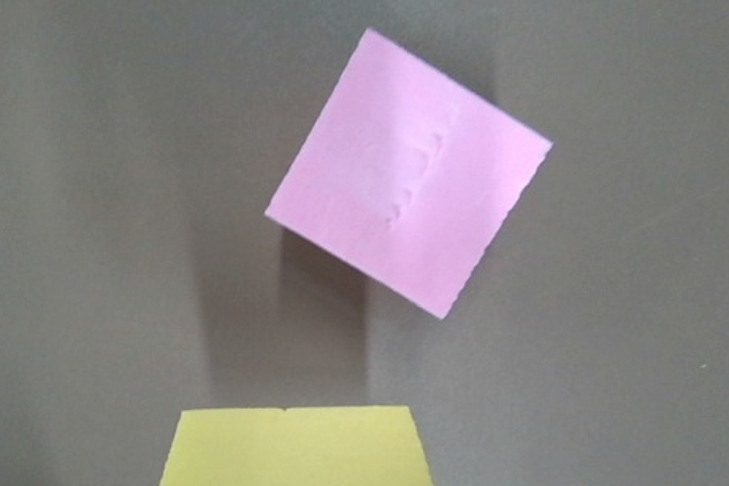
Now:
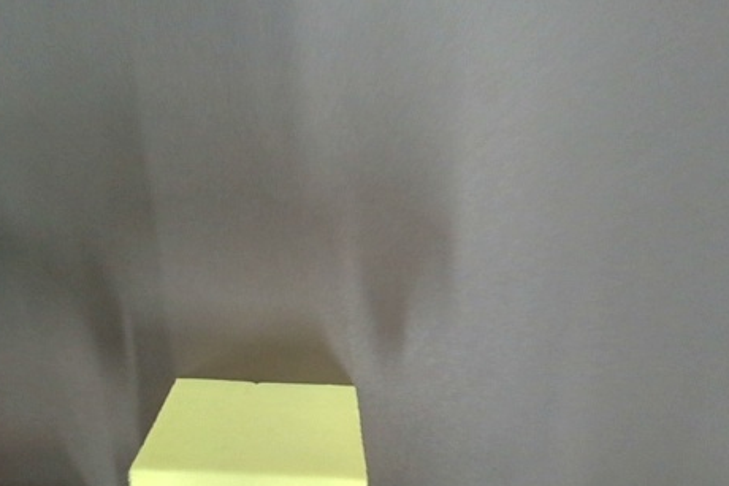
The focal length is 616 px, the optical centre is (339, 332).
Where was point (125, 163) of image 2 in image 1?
out of view
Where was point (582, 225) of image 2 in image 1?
out of view
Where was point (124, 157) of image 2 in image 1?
out of view
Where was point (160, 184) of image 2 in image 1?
out of view
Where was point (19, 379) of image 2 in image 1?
out of view
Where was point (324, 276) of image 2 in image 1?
out of view
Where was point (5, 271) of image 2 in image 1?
out of view
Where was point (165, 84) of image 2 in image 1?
out of view
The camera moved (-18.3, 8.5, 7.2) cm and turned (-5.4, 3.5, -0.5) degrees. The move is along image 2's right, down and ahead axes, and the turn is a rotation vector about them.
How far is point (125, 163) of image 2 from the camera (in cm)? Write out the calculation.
Match in image 1: out of view, so can't triangulate
Estimated depth ≈ 18.7 cm
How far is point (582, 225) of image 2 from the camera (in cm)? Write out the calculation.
Match in image 1: out of view, so can't triangulate
Estimated depth ≈ 19.9 cm
